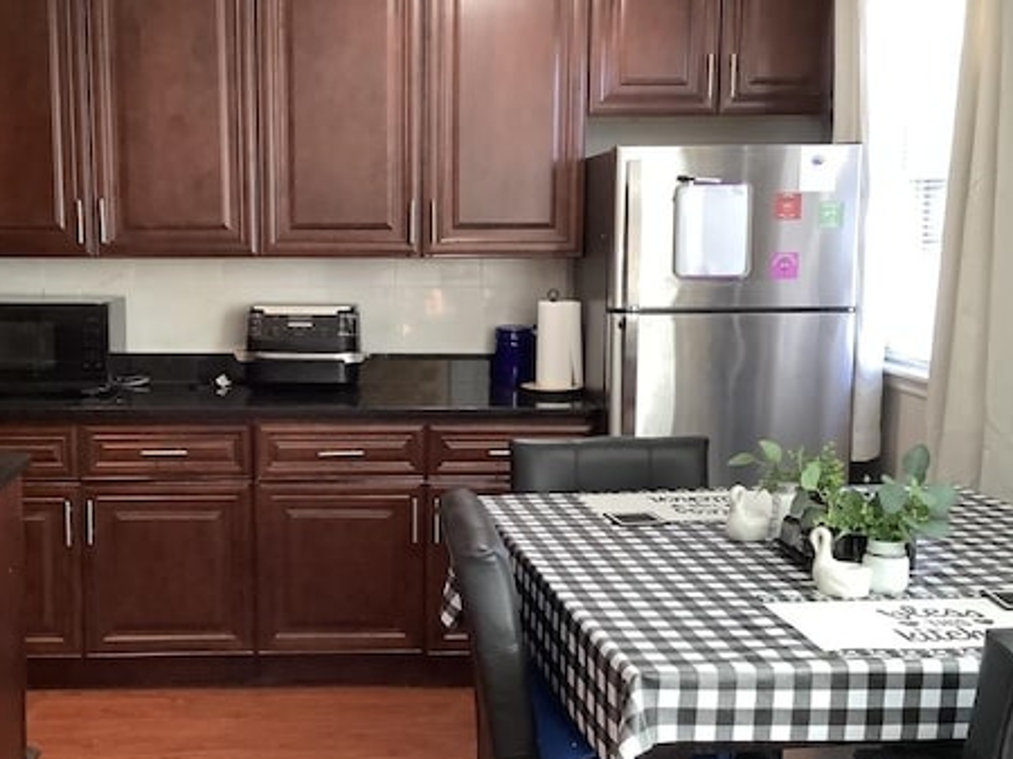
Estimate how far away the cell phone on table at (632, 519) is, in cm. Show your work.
Edge pixels: (609, 520), (656, 518)
Real size ≈ 9.5 cm
Apparent size = sqrt((656 - 609)^2 + (520 - 518)^2) = 47 px
Focal length ≈ 1300 px
Depth = focal length * real size / apparent size = 1300 * 9.5 / 47 = 262.8 cm
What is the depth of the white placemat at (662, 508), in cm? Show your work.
Edge pixels: (586, 508), (729, 504)
Real size ≈ 30.1 cm
Apparent size = sqrt((729 - 586)^2 + (508 - 504)^2) = 143 px
Depth = focal length * real size / apparent size = 1300 * 30.1 / 143 = 273.6 cm
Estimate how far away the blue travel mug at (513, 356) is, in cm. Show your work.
Edge pixels: (513, 324), (513, 387)
Real size ≈ 21.2 cm
Apparent size = 387 - 324 = 63 px
Depth = focal length * real size / apparent size = 1300 * 21.2 / 63 = 437.5 cm
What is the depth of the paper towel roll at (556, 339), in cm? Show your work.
Edge pixels: (559, 299), (558, 391)
Real size ≈ 29.4 cm
Apparent size = sqrt((559 - 558)^2 + (391 - 299)^2) = 92 px
Depth = focal length * real size / apparent size = 1300 * 29.4 / 92 = 415.4 cm
